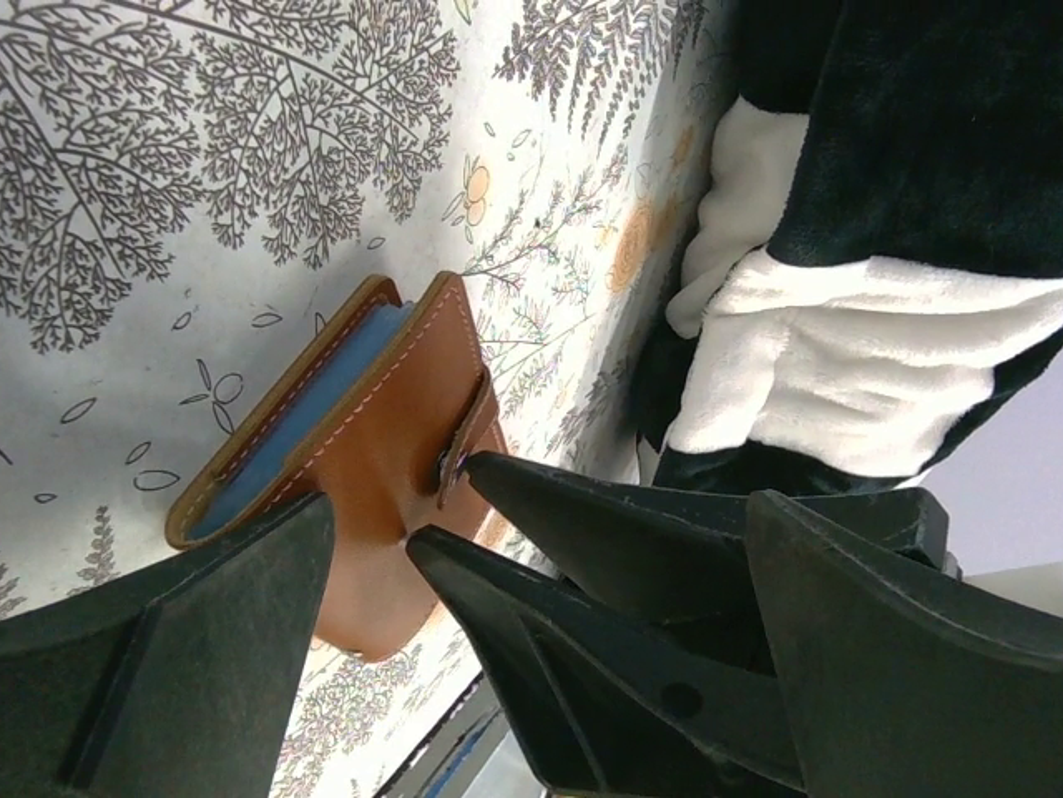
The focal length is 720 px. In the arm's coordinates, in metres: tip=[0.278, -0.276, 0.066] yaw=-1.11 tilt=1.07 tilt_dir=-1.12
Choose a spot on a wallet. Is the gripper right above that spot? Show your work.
Wallet: pixel (372, 419)
Where the gripper would land: (394, 428)
Offset right in the image ≈ -0.005 m
Offset up in the image ≈ 0.008 m
Image right, in the arm's axes = (cos(yaw), sin(yaw)) = (cos(-1.11), sin(-1.11)) = (0.445, -0.896)
Image up, in the arm's axes = (-sin(yaw), cos(yaw)) = (0.896, 0.445)
Move = offset right * image right + offset up * image up = -0.005 * (0.445, -0.896) + 0.008 * (0.896, 0.445) = (0.005, 0.008) m
New position = tip + move = (0.278, -0.276) + (0.005, 0.008) = (0.283, -0.268) m
Length of the move = sqrt(0.005^2 + 0.008^2) = 0.009 m
Lined up (within 0.02 m)? 0.009 < 0.02, so yes
